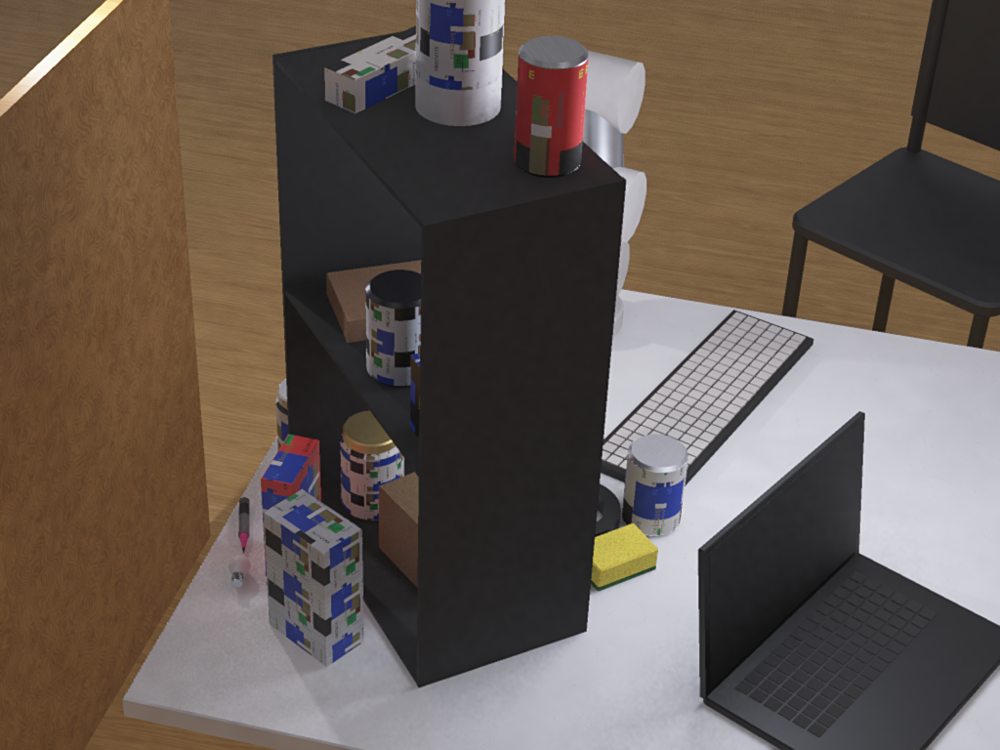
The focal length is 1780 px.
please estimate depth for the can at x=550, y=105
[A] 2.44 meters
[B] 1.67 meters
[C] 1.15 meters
B

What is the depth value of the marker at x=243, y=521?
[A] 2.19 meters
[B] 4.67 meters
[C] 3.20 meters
A

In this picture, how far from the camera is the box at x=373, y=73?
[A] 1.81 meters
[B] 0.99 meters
A

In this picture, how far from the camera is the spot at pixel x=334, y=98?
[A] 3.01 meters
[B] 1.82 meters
B

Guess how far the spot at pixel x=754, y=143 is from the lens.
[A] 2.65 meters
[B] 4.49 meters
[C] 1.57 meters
B

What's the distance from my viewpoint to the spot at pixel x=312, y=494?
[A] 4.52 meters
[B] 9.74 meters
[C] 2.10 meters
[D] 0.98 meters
C

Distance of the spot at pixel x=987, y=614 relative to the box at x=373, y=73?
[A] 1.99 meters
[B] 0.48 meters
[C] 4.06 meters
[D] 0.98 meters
D

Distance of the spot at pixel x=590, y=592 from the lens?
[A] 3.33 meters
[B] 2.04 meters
B

